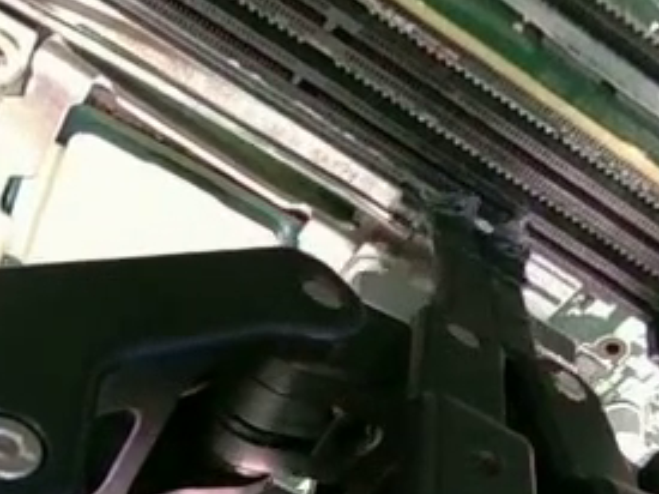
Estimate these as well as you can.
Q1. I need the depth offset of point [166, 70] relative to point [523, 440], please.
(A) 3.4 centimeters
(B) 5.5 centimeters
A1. (B) 5.5 centimeters

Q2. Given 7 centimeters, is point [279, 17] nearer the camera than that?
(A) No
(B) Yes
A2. (A) No

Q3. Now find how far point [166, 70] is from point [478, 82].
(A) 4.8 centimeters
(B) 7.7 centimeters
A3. (A) 4.8 centimeters

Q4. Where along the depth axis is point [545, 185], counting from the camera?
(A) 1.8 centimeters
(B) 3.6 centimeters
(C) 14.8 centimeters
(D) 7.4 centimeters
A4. (C) 14.8 centimeters

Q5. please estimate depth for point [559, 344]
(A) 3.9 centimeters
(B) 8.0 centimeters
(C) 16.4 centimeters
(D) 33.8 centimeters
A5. (C) 16.4 centimeters

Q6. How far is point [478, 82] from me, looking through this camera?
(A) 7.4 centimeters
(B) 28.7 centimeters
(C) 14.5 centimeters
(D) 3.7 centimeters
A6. (C) 14.5 centimeters

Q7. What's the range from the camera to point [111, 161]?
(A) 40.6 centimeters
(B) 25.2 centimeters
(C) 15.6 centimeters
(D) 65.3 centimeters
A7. (C) 15.6 centimeters

